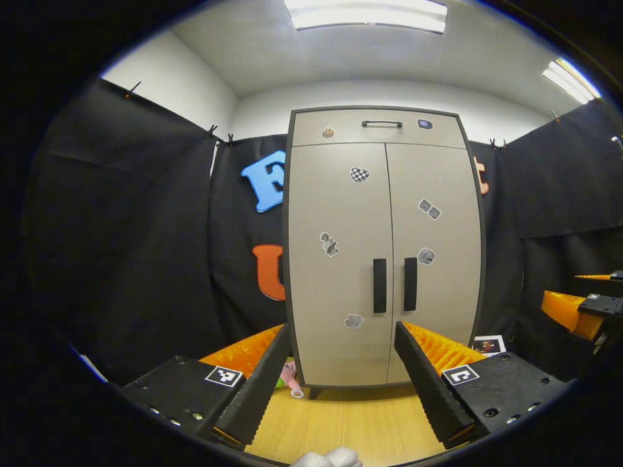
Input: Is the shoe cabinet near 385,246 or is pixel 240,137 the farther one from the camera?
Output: pixel 240,137
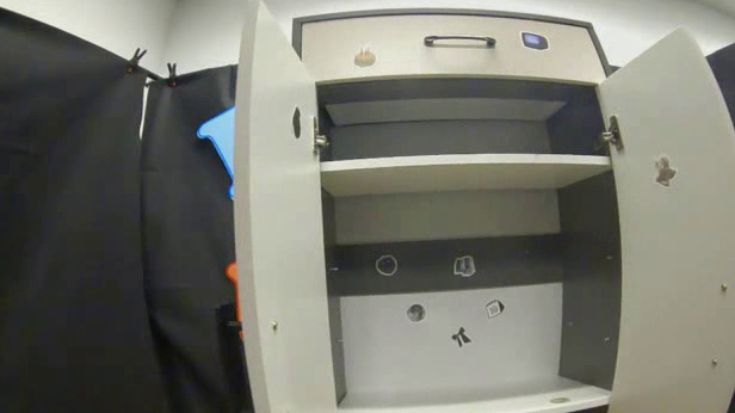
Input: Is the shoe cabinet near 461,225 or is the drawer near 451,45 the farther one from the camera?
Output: shoe cabinet
